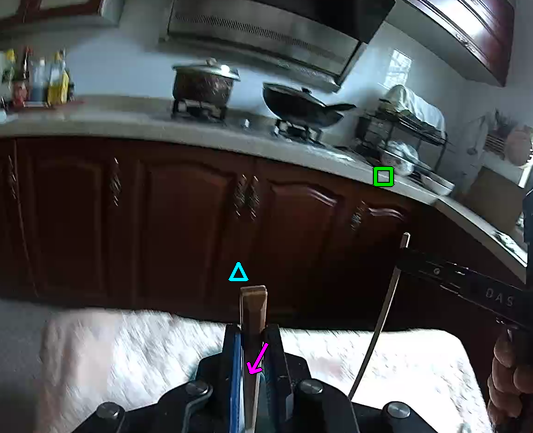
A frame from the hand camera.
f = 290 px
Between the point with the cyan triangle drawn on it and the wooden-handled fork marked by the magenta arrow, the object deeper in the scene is the point with the cyan triangle drawn on it.
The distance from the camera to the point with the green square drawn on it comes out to 97.3 centimeters.
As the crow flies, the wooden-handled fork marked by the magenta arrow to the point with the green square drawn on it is 98.8 centimeters.
